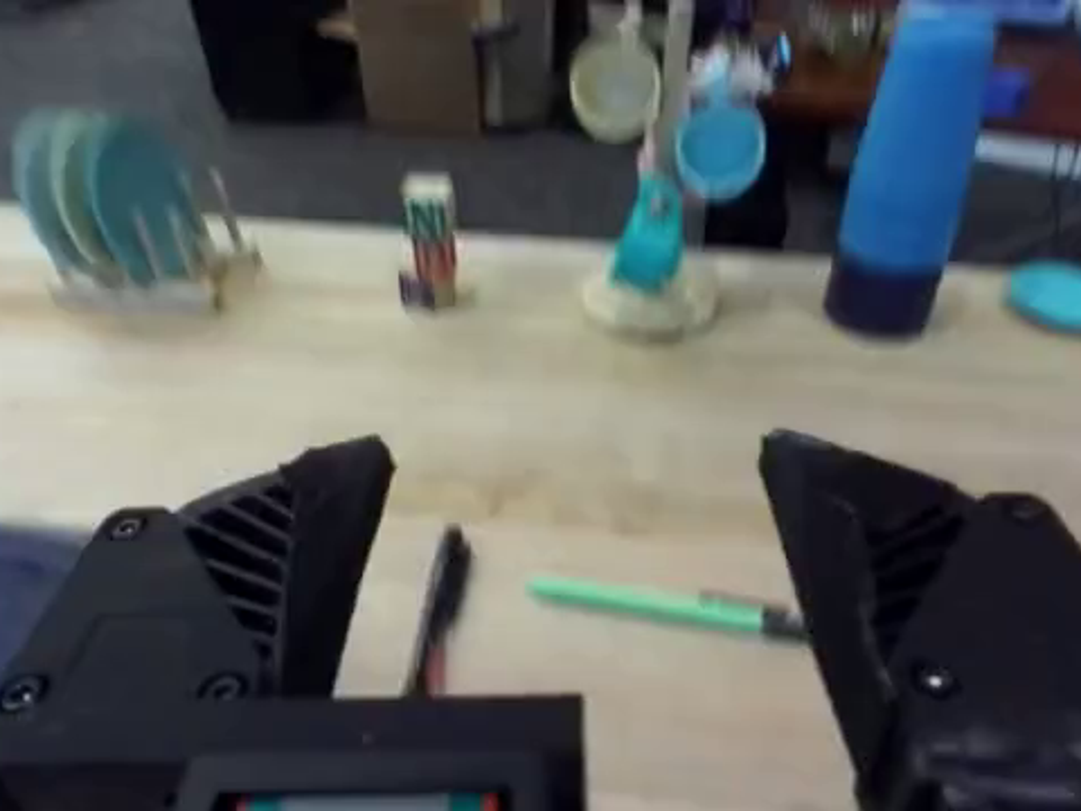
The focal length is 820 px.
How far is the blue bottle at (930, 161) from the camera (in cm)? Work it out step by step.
Real span ≈ 7.0 cm
Endpoints: (860, 138), (969, 175)
Span in pixels = √((969 - 860)² + (175 - 138)²) = 115 px
Distance from the camera = focal length · real span / span in pixels = 820 · 7.0 / 115 = 49.9 cm
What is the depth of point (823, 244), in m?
2.406
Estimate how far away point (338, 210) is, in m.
2.724
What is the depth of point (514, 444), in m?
0.492
